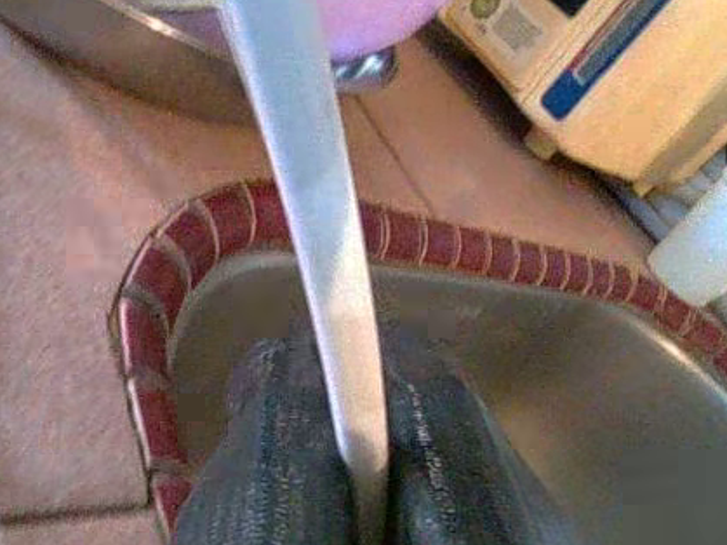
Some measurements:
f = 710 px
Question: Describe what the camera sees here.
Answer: A long, flat piece of shiny metal runs down the middle of the view between two dark, ridged gripper fingers. Behind it is a metal basin set into a surface of pinkish-brown tiles. Along the top are part of a round metal item, something pink or purple, and a cream-coloured object with a blue panel.

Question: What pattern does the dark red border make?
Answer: Short segments divided by pale lines

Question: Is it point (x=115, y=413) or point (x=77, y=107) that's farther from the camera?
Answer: Point (x=77, y=107)

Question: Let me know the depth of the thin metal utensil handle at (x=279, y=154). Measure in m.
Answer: 0.059 m

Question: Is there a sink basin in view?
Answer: Yes, a metal sink basin is in view.

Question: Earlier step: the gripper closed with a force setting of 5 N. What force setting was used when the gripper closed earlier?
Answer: The gripper closed with a force setting of 5 N.

